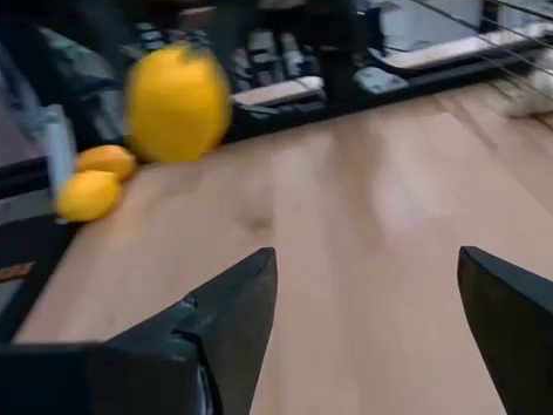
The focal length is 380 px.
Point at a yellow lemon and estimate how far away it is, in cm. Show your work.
Position in the image: (88, 197)
Endpoints: (88, 171), (88, 220)
Size in pixels = 220 - 171 = 49 px
Physical size ≈ 5.7 cm
Distance = focal length × physical size / size in pixels = 380 × 5.7 / 49 = 44.2 cm
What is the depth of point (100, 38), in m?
0.194
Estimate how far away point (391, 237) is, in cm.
33.1
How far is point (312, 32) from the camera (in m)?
0.467
